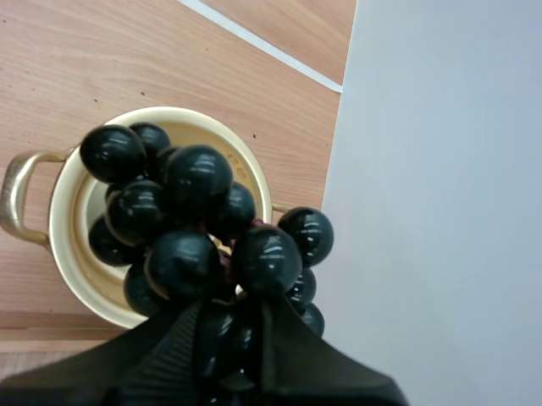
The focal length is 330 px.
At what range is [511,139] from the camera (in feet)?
0.856

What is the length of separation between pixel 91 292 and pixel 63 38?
0.205m

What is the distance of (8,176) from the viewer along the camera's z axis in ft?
0.570

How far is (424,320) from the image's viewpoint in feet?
0.928

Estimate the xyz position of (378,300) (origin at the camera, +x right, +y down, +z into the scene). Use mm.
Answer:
(104, 94, 325)

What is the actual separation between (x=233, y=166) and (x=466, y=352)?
23.6cm

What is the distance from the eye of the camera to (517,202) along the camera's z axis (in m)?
0.247

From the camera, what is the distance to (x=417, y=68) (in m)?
0.352

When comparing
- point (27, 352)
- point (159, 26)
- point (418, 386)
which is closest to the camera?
point (27, 352)

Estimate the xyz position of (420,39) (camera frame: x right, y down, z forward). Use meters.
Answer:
(0.162, -0.184, 0.358)

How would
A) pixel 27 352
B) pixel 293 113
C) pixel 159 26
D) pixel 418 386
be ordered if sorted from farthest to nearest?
pixel 293 113, pixel 159 26, pixel 418 386, pixel 27 352

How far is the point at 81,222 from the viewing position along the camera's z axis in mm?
212

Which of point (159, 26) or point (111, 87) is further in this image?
point (159, 26)

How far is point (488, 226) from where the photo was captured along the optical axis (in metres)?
0.260

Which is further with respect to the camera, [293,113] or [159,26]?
[293,113]

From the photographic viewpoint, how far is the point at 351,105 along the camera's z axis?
0.425 m

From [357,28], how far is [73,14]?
34.8 cm

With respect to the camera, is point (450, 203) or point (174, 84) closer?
point (450, 203)

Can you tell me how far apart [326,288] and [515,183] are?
0.215 metres

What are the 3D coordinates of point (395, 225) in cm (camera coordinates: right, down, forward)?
(12.3, 1.9, 32.9)

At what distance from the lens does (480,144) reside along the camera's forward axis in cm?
28.0

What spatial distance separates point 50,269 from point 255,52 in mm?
294

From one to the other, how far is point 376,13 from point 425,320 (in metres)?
0.379
